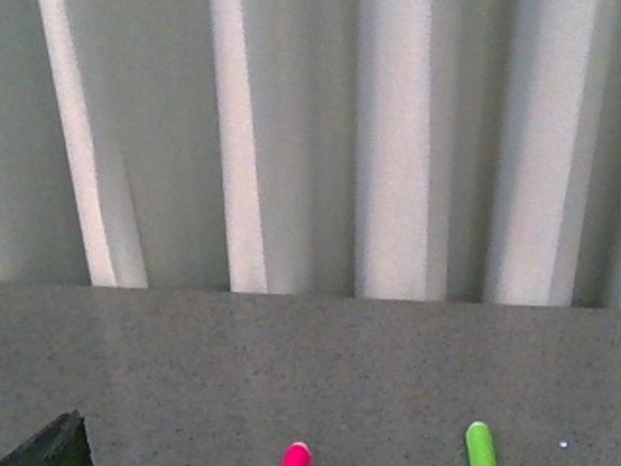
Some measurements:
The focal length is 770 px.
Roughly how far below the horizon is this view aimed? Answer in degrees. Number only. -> 26
